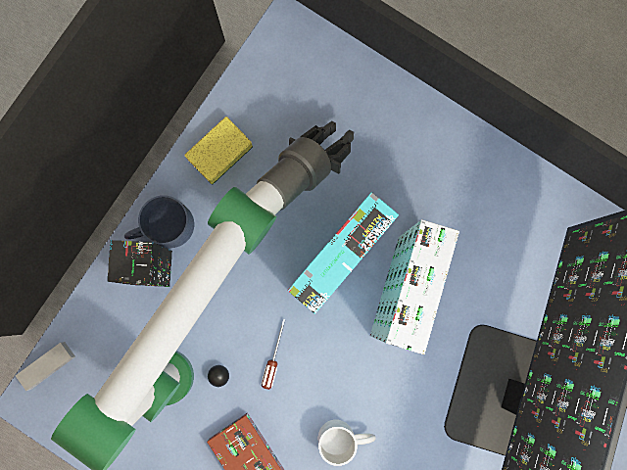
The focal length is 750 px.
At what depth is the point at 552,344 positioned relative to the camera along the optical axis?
46.38 inches

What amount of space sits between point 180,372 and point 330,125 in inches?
20.50

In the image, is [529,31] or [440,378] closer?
[440,378]

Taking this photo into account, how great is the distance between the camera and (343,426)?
51.74 inches

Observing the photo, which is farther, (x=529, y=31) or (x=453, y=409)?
(x=529, y=31)

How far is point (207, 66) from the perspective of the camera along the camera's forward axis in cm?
212.4

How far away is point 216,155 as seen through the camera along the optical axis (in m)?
1.390

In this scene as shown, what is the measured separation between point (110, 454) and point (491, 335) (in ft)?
2.395

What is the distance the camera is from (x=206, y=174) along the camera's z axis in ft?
4.548

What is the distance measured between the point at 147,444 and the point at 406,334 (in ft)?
1.852

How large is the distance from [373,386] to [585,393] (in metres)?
0.475

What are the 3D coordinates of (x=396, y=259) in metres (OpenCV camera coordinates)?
(0.147, 0.044, 1.332)

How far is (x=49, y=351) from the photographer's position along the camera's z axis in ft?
4.475

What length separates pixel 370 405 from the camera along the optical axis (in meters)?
1.387

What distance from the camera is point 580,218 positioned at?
1425 millimetres

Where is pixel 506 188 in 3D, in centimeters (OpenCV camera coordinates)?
(37.0, -8.9, 142.9)
